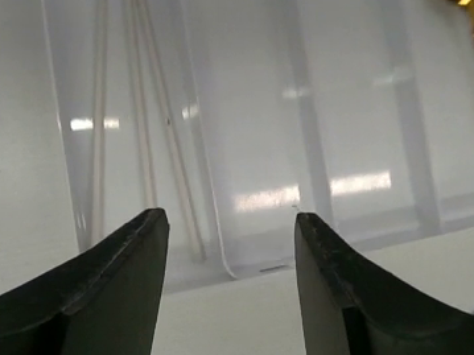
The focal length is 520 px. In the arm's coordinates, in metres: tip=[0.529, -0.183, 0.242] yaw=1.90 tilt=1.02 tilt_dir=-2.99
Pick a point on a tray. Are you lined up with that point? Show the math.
Tray: pixel (230, 75)
Going straight down, the gripper lands at: (157, 220)
Error right in the picture ≈ 0.048 m
Error up in the picture ≈ 0.102 m
Picture right, in the arm's axes = (cos(yaw), sin(yaw)) = (cos(1.90), sin(1.90)) = (-0.323, 0.946)
Picture up, in the arm's axes = (-sin(yaw), cos(yaw)) = (-0.946, -0.323)
Move = error right * picture right + error up * picture up = 0.048 * (-0.323, 0.946) + 0.102 * (-0.946, -0.323) = (-0.112, 0.012) m
Target = tip + move = (0.529, -0.183) + (-0.112, 0.012) = (0.417, -0.171) m
Length of the move = sqrt((-0.112)^2 + 0.012^2) = 0.113 m
Lined up (within 0.02 m)? 0.113 >= 0.02, so no
